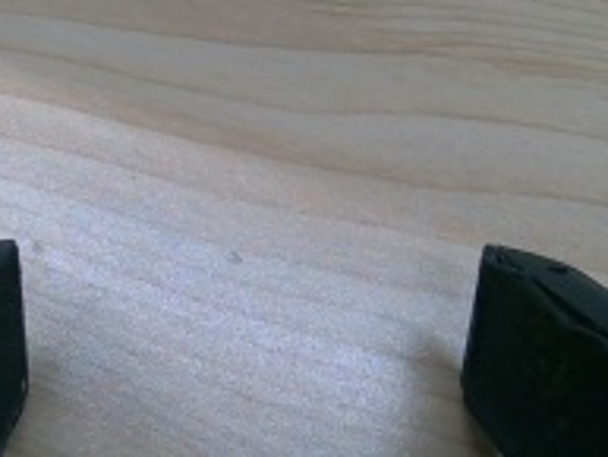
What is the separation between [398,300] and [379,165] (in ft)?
0.090

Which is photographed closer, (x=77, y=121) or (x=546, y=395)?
(x=546, y=395)

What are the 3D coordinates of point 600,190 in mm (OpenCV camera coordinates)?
(53, -7, 135)

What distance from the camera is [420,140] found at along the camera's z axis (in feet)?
0.443

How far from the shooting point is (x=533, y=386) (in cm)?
8.2

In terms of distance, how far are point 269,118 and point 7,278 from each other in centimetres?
6.6

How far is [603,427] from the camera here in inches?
2.81

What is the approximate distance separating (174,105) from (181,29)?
0.067ft

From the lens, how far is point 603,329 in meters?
0.074

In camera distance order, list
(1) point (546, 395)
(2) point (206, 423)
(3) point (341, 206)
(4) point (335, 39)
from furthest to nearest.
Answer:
(4) point (335, 39) → (3) point (341, 206) → (2) point (206, 423) → (1) point (546, 395)

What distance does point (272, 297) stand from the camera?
113mm

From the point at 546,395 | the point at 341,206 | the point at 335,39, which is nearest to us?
the point at 546,395

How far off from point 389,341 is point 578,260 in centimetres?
3.8

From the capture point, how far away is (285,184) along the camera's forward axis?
12.5cm

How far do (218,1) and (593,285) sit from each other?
3.84 inches

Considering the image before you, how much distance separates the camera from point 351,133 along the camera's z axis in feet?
0.437

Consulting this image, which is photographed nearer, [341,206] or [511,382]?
[511,382]

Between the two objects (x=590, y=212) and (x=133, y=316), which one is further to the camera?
(x=590, y=212)

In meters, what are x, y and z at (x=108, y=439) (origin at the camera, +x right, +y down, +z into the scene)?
(-0.029, 0.031, 0.097)

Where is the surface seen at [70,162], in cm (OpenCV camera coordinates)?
(-4.3, -1.2, 12.1)

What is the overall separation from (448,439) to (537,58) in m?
0.084

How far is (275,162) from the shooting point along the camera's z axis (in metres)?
0.127

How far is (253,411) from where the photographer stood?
10.3 centimetres
